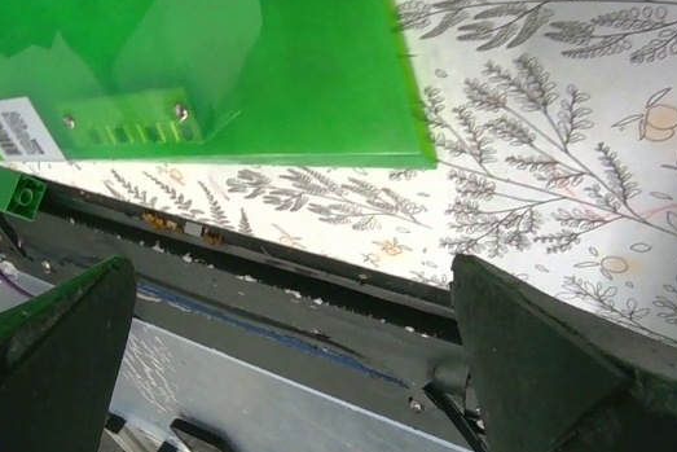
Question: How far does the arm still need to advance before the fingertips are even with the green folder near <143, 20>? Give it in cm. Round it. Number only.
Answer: 13

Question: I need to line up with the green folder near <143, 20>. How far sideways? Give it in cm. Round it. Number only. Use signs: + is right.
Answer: -7

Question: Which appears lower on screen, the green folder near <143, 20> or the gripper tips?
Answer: the gripper tips

